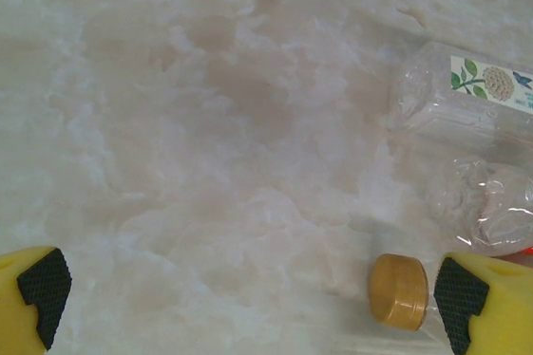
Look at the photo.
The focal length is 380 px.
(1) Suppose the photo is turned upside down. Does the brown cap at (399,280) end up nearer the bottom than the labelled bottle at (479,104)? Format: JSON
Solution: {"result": "no"}
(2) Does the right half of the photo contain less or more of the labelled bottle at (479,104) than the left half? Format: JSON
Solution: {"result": "more"}
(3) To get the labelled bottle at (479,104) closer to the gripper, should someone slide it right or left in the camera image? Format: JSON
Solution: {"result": "left"}
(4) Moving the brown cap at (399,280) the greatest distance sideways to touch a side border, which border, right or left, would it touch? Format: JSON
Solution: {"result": "left"}
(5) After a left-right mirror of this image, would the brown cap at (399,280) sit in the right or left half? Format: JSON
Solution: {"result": "left"}
